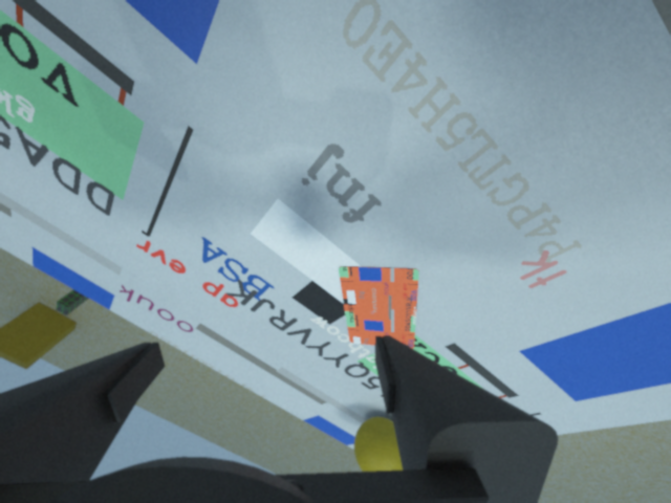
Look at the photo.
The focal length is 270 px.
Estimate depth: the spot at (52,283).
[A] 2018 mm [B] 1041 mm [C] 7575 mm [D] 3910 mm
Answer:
A
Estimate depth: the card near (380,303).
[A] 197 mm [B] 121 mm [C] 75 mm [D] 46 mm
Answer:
A
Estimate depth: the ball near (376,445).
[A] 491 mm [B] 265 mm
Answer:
B
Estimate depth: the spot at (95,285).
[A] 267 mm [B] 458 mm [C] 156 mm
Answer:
A
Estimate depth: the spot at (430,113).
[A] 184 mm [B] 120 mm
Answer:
B
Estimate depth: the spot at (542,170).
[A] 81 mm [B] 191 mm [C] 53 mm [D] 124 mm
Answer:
D
